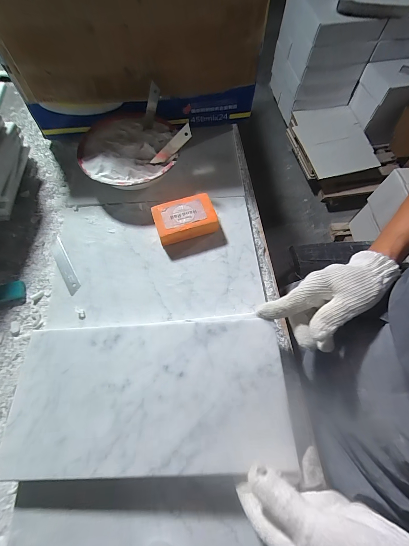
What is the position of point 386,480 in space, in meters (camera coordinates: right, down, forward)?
(0.209, 0.237, 0.292)

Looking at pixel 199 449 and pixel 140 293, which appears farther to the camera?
pixel 140 293

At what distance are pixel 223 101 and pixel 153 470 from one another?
562 mm

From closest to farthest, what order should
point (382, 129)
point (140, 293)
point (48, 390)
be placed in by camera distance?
point (48, 390) → point (140, 293) → point (382, 129)

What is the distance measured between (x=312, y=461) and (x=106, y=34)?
0.582m

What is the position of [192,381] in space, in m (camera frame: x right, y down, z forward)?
(-0.014, 0.121, 0.284)

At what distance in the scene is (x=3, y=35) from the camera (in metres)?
0.358

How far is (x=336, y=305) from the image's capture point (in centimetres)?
27.8

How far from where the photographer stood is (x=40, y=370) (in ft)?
0.982

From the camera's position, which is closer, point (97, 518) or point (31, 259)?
point (97, 518)

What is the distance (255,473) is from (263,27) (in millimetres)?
576

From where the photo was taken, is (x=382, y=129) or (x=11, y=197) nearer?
(x=11, y=197)

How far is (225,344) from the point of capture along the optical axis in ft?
0.992

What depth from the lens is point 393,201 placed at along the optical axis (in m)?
0.968

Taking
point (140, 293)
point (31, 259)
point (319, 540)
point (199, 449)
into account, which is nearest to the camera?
point (319, 540)

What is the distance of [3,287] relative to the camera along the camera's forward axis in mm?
373

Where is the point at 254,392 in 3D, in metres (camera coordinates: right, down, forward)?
(0.053, 0.128, 0.273)

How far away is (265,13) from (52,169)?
0.437 metres

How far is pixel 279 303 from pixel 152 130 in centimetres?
35.7

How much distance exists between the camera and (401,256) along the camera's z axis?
0.973ft

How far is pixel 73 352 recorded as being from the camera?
0.306 metres

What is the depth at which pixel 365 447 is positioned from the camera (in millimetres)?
301

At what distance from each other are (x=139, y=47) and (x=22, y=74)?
7.75 inches
